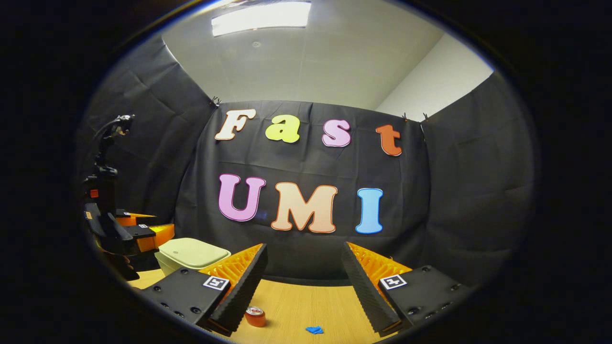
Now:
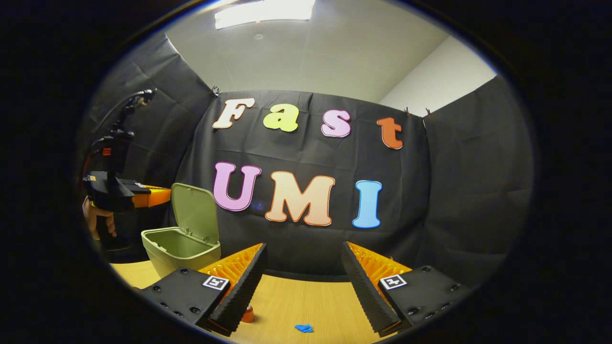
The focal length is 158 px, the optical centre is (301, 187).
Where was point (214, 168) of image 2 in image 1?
[218, 180]
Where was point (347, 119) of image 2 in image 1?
[347, 129]
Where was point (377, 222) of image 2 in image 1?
[379, 227]
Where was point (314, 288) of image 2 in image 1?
[321, 293]
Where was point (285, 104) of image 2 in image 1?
[286, 115]
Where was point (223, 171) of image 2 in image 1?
[227, 182]
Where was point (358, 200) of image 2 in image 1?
[360, 207]
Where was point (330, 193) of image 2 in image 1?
[333, 201]
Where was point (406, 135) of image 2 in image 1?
[404, 141]
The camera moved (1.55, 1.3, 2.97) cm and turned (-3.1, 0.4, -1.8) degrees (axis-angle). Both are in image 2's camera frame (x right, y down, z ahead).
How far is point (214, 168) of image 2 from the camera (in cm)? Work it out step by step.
Match in image 1: (218, 180)
Lens distortion: too large to triangulate
Depth by eye ≈ 90.7 cm
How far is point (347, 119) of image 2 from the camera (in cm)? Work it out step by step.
Match in image 1: (347, 129)
Lens distortion: too large to triangulate
Depth by eye ≈ 96.7 cm
